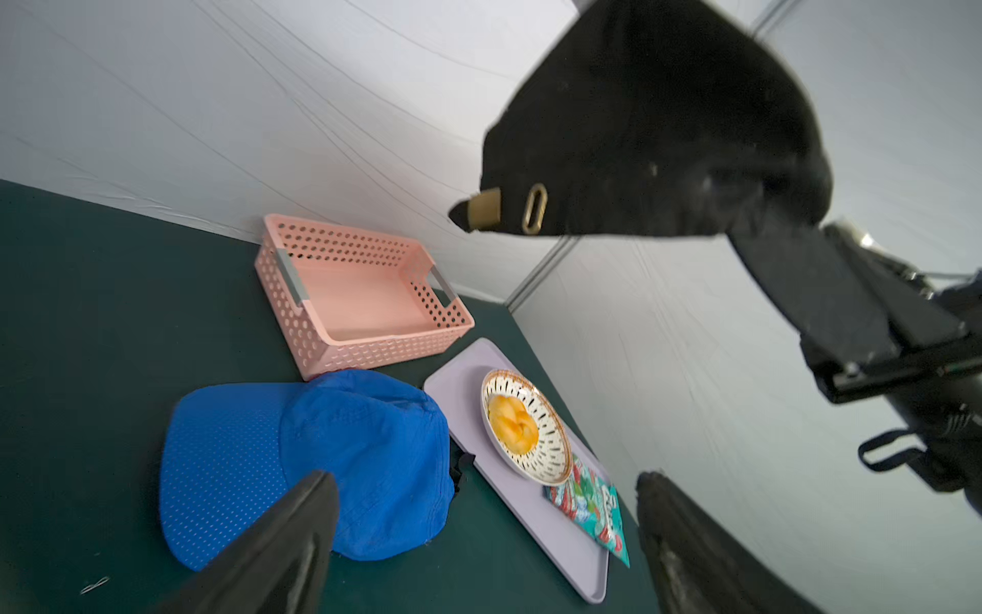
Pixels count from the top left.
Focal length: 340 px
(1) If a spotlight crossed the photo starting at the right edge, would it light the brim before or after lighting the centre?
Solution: after
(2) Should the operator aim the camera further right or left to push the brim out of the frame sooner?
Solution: right
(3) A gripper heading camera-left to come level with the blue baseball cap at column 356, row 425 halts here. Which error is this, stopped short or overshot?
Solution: stopped short
